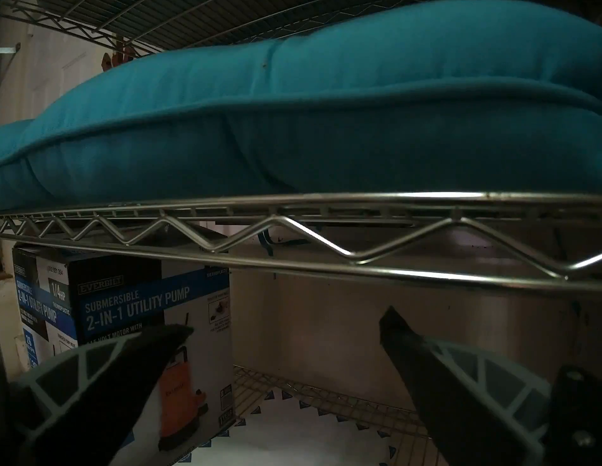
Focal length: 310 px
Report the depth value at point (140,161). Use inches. 5.6 inches
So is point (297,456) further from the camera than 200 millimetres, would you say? yep
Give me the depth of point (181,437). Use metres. 0.395 metres
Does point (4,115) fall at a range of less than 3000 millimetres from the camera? yep
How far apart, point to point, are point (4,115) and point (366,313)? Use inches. 85.5 inches
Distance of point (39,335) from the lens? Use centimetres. 33.1 centimetres
